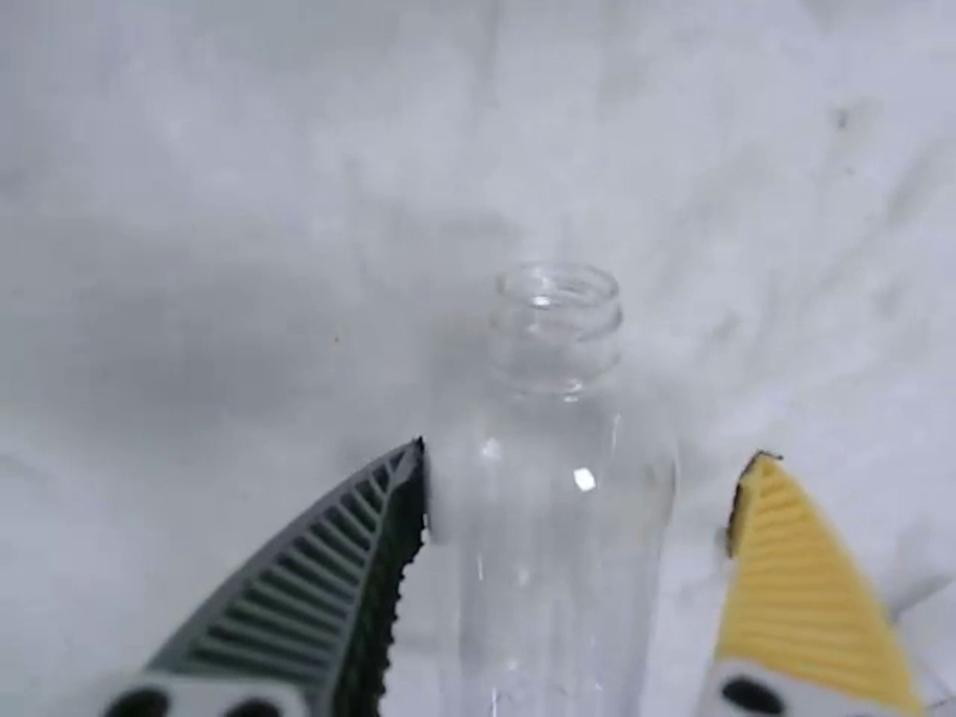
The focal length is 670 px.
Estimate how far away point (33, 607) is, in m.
0.16
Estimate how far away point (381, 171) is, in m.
0.11
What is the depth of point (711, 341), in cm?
12.9
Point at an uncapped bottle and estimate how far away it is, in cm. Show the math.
Position in the image: (551, 375)
Edges: (433, 489), (674, 489)
Apparent span = 674 - 433 = 241 px
Physical span ≈ 5.0 cm
Distance = focal length · physical span / apparent span = 670 · 5.0 / 241 = 13.9 cm
